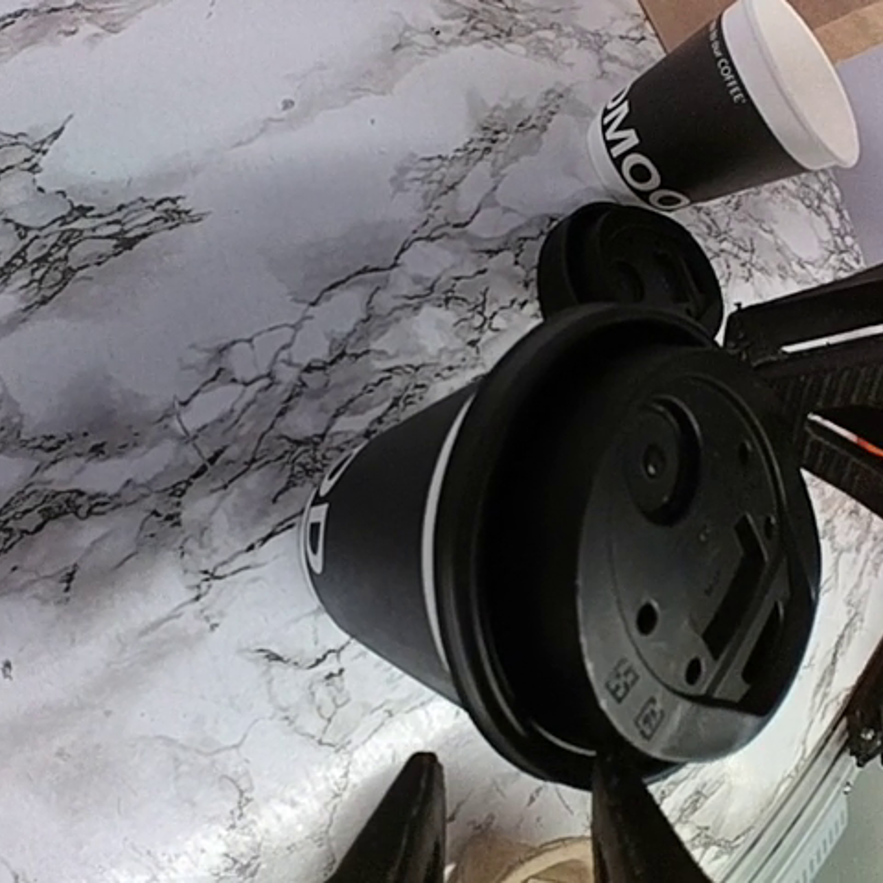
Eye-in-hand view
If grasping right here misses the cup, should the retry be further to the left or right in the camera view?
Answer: right
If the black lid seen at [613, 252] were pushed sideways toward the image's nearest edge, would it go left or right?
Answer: right
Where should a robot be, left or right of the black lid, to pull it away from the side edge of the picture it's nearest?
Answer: left
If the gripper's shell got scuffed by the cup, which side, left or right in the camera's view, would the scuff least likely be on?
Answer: left
